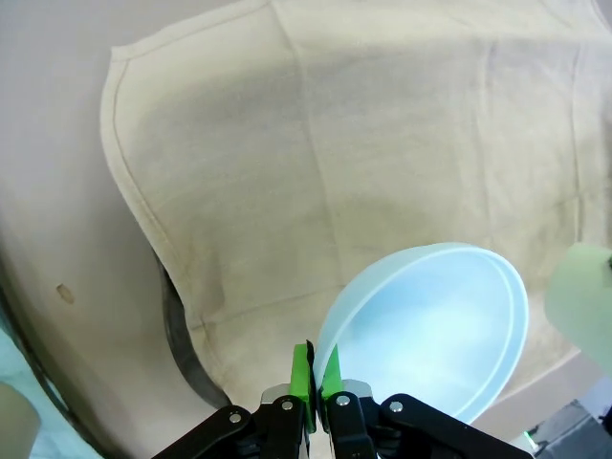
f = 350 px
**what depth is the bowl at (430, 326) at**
about 17.7cm

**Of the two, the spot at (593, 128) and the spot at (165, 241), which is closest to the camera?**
the spot at (165, 241)

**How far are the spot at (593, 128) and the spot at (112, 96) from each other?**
about 39.3cm

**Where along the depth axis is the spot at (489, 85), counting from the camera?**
about 20.0cm

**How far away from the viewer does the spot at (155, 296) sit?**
about 19.9cm

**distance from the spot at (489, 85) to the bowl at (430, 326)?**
about 16.7cm

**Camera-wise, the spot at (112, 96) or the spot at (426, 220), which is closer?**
the spot at (112, 96)

